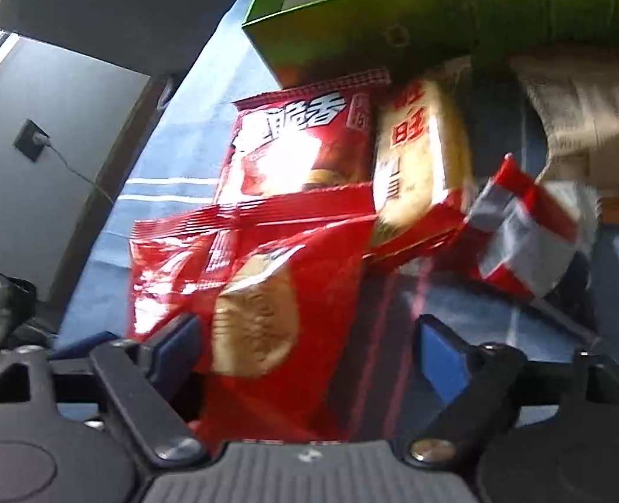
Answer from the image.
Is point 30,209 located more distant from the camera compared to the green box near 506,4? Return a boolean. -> True
